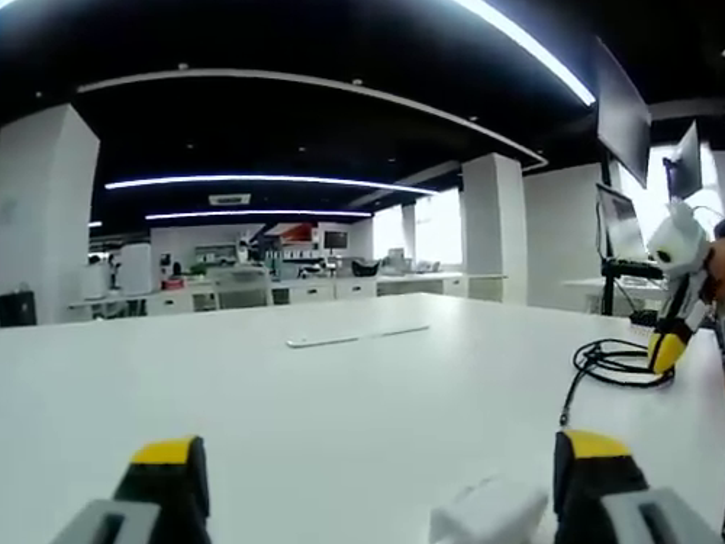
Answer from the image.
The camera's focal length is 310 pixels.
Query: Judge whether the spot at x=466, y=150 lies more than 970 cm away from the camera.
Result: no
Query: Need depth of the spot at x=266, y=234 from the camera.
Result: 596 cm.
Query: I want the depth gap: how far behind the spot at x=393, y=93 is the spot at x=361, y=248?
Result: That's about 342 cm.
